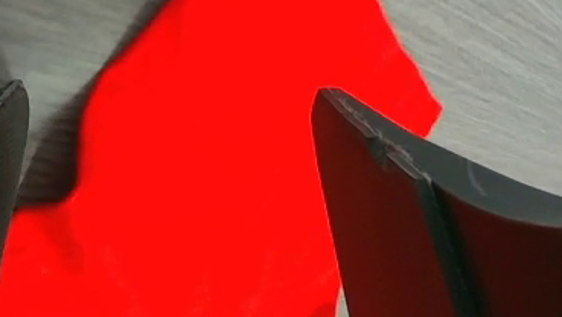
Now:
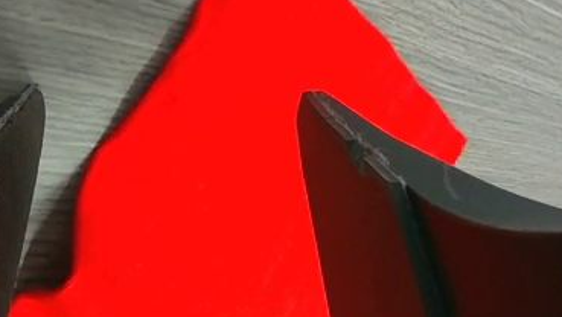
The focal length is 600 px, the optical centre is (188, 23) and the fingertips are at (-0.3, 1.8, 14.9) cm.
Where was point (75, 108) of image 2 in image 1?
[81, 30]
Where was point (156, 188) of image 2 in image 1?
[153, 118]
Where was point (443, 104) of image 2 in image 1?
[423, 73]
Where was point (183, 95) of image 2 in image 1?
[185, 28]
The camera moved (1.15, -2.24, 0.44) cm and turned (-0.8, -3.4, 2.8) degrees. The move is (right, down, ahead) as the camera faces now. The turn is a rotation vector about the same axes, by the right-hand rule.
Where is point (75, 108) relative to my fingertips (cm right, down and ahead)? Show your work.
In image 1: (81, 30)
Lens distortion: small
Without the rotation = (81, 30) rotated by (0.8, 3.4, -2.8) degrees = (118, 26)
Disparity in y = 26 − 108 = -82 px
Pixels from centre = 26 − 23 = 3 px
Depth = (focal length × move down − pixels from centre × move ahead) ÷ disparity = (600 × (-2.24) − 3 × 0.44) ÷ (-82) = (-1344 − 1.32) ÷ (-82) = -1345.32 ÷ (-82) = 16.4 cm
Right of the camera = (x − centre x) × depth ÷ focal length = (75 − 188) × 16.4 ÷ 600 = -3.1 cm
Down from the camera = (y − centre y) × depth ÷ focal length = (108 − 23) × 16.4 ÷ 600 = 2.3 cm
From the fingertips = (right, down, depth) − fingertips = (-3.1, 2.3, 16.4) − (-0.3, 1.8, 14.9) = (-2.8, 0.5, 1.5) cm
Would closing now pinch that exact spot? maybe
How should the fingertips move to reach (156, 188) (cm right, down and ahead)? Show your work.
In image 1: (153, 118)
Lens distortion: small
Without the rotation = (153, 118) rotated by (0.8, 3.4, -2.8) degrees = (193, 110)
Disparity in y = 110 − 188 = -78 px
Pixels from centre = 110 − 23 = 87 px
Depth = (focal length × move down − pixels from centre × move ahead) ÷ disparity = (600 × (-2.24) − 87 × 0.44) ÷ (-78) = (-1344 − 38.28) ÷ (-78) = -1382.28 ÷ (-78) = 17.7 cm
Right of the camera = (x − centre x) × depth ÷ focal length = (156 − 188) × 17.7 ÷ 600 = -0.9 cm
Down from the camera = (y − centre y) × depth ÷ focal length = (188 − 23) × 17.7 ÷ 600 = 4.9 cm
From the fingertips = (right, down, depth) − fingertips = (-0.9, 4.9, 17.7) − (-0.3, 1.8, 14.9) = (-0.6, 3.1, 2.8) cm
Would closing now pinch that exact spot? no
